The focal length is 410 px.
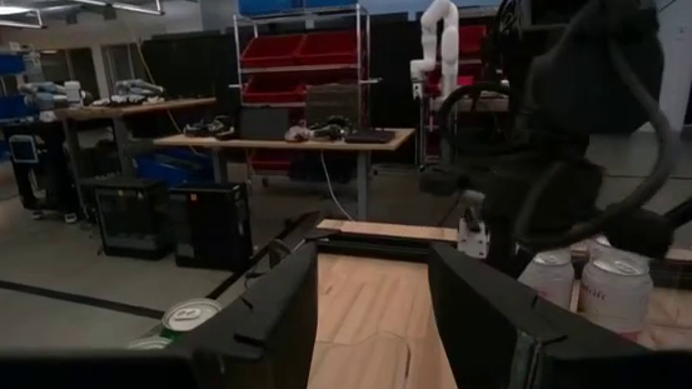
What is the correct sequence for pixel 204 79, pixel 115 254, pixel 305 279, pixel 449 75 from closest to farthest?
pixel 305 279, pixel 449 75, pixel 115 254, pixel 204 79

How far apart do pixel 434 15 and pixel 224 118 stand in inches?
73.79

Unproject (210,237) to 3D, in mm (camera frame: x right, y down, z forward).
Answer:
(-918, 288, 2715)

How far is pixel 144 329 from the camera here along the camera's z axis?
6.798 ft

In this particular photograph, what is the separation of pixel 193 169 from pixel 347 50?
1.73 m

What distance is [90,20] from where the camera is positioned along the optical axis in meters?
4.92

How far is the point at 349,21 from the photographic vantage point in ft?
12.43

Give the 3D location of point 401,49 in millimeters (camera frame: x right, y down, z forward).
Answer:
(491, -1306, 3658)

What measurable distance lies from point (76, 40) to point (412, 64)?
4514mm

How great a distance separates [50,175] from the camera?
3570mm

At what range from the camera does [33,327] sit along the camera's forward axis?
6.908 ft

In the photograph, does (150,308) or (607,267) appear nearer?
(607,267)

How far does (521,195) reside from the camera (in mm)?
290

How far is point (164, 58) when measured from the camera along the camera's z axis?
453.7 centimetres

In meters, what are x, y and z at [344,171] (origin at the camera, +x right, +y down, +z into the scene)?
(-0.014, -0.180, 3.244)

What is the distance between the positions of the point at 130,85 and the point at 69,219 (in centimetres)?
139.5

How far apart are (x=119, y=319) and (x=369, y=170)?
1.88 metres

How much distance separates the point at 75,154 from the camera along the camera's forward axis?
348.9cm

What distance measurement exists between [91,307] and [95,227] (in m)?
1.53

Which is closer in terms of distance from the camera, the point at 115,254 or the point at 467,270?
the point at 467,270

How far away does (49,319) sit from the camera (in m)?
2.17

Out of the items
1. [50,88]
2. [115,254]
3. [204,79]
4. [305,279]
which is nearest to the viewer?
[305,279]

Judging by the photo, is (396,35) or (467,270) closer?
(467,270)
